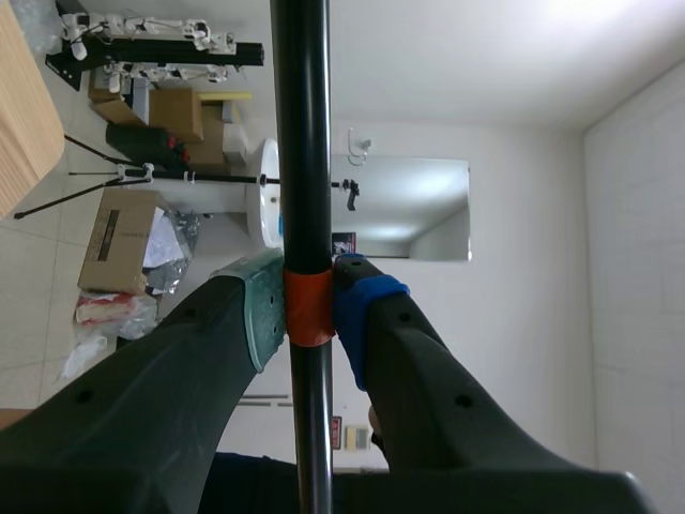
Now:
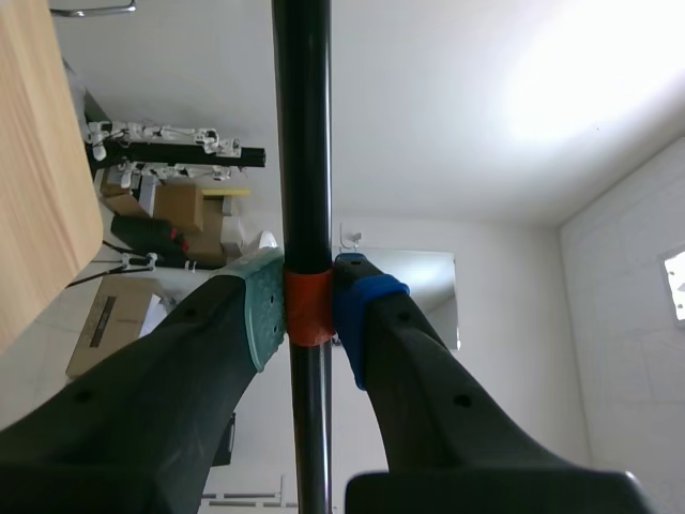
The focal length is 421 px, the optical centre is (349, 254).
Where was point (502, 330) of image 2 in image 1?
[515, 240]
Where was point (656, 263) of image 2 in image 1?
out of view
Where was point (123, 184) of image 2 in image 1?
[112, 89]
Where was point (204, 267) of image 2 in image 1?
[206, 177]
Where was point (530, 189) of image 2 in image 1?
[556, 87]
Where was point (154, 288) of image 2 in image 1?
[156, 201]
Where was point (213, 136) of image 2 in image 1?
[203, 29]
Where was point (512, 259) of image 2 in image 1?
[530, 167]
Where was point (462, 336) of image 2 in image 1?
[474, 248]
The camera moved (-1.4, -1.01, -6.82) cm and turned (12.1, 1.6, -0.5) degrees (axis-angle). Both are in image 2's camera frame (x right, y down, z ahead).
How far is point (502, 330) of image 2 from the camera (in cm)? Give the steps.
Same point in image 1: (515, 240)
Lens distortion: small
Corrected for the turn = (515, 240) rotated by (-12.1, -1.6, 0.5) degrees = (504, 331)
Shift in x = 504 − 502 = 2 px, too small to triangulate
Depth ≈ 245.9 cm
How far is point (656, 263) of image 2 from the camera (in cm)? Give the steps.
Same point in image 1: out of view, so can't triangulate
Depth ≈ 182.5 cm
